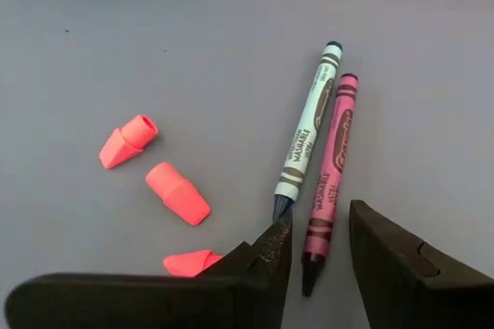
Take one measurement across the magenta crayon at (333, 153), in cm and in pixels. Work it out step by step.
True size ≈ 8.8 cm
Edge pixels: (308, 296), (348, 74)
Apparent size = √((348 − 308)² + (296 − 74)²) = 226 px
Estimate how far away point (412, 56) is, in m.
0.140
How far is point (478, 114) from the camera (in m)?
0.127
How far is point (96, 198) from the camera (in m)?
0.113
